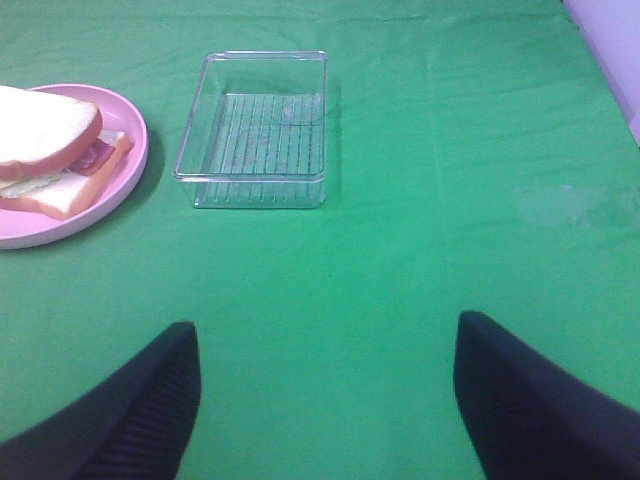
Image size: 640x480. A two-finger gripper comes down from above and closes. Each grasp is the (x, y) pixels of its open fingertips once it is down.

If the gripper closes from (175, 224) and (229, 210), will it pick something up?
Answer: No

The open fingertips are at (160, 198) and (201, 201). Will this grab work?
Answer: No

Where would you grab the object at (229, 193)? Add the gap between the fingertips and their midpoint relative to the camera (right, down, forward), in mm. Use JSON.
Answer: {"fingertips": [[176, 140], [215, 145]], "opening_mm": 40, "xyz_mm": [-124, -79, 499]}

